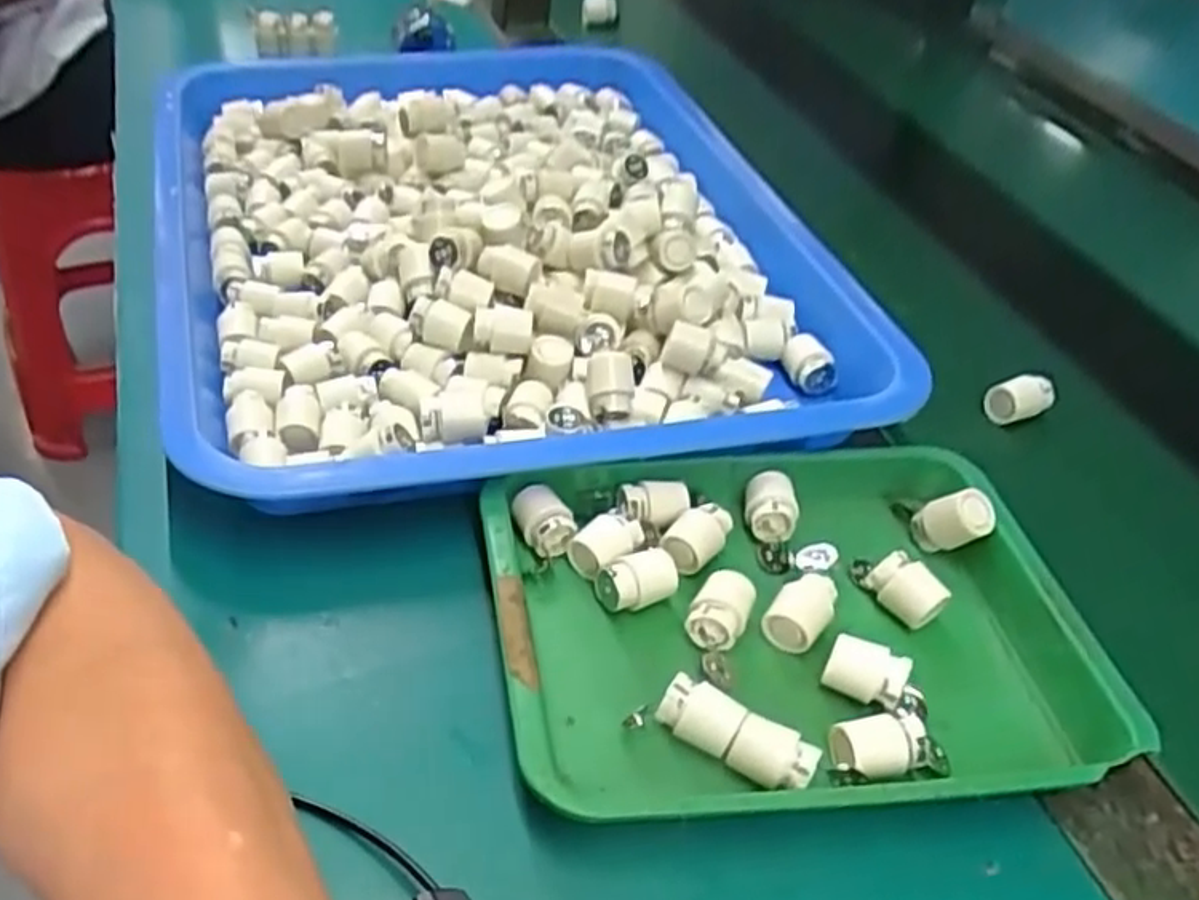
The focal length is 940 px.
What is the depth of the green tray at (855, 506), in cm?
35.7
